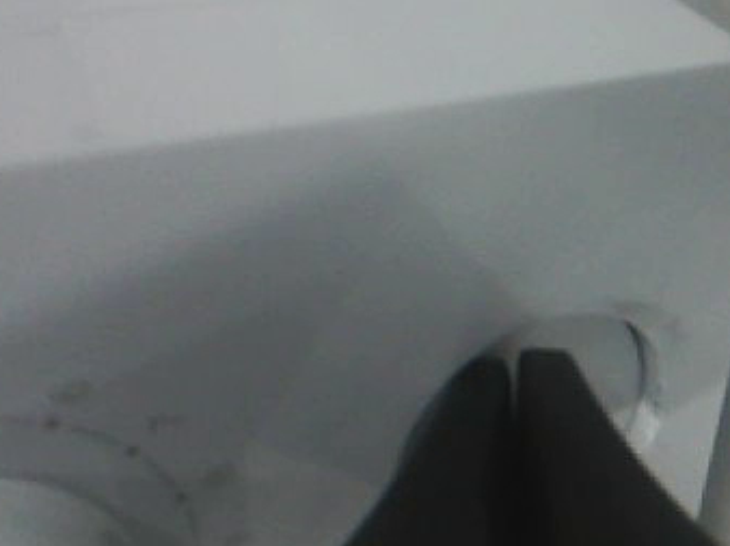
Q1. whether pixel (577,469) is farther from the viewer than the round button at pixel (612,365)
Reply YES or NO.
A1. NO

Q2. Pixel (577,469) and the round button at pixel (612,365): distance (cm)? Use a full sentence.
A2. The direct distance between pixel (577,469) and the round button at pixel (612,365) works out to 3.6 cm.

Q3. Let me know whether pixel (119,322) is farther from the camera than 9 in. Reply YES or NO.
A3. NO

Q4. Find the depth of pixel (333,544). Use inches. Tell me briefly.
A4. The distance between the lens and pixel (333,544) is 4.7 in.

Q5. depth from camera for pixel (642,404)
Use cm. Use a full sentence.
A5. In this image, the depth of pixel (642,404) is roughly 13.2 cm.

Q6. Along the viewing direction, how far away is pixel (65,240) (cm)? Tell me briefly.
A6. Along the camera's viewing axis, pixel (65,240) is 9.2 cm out.

